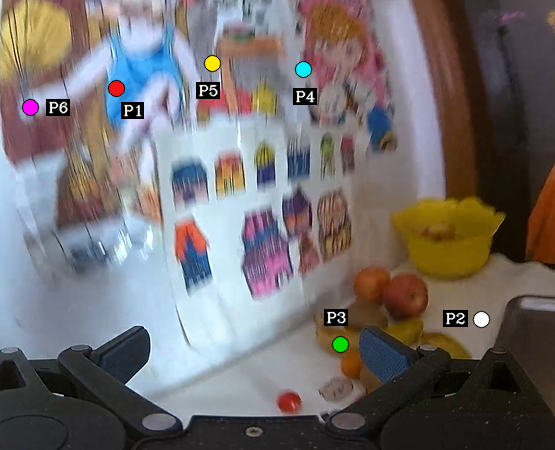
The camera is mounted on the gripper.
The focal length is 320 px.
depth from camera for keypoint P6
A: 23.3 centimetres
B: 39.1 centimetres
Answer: A
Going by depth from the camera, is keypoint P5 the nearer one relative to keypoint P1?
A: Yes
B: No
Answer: B
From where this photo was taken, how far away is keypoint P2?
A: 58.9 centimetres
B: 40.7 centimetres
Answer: B
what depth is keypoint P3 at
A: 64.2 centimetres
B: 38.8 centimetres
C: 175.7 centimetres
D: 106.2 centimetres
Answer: B
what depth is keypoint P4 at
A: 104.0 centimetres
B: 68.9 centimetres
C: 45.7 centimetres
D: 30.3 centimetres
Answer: C
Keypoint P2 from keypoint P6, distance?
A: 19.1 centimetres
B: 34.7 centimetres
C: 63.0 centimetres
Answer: C
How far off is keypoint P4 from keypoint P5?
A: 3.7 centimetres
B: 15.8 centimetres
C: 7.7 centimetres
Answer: B
